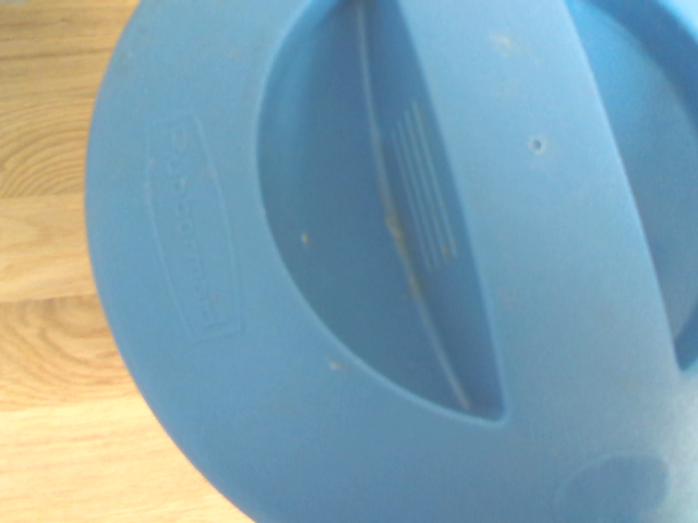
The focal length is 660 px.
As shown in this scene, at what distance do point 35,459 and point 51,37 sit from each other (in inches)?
8.18

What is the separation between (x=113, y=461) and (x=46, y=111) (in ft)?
0.573

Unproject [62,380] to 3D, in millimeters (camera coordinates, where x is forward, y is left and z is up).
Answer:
(313, 135, -59)

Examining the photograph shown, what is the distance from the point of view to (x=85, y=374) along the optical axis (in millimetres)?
315

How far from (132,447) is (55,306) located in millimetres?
76

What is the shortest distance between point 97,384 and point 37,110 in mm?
139

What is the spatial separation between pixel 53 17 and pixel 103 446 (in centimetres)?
21.7

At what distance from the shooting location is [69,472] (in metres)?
0.306

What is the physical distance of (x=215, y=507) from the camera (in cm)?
31.3

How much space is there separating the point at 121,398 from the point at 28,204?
0.343 ft

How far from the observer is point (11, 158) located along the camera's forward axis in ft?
1.071

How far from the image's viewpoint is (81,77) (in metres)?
0.339

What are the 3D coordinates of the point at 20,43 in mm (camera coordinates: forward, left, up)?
(337, 167, 108)

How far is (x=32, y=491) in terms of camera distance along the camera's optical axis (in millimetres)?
302

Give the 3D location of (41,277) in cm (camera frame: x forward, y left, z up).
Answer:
(31.9, 14.8, -1.0)

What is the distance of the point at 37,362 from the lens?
31.2 centimetres

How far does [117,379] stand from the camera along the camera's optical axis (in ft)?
1.040

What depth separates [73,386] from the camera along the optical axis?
31.3 centimetres
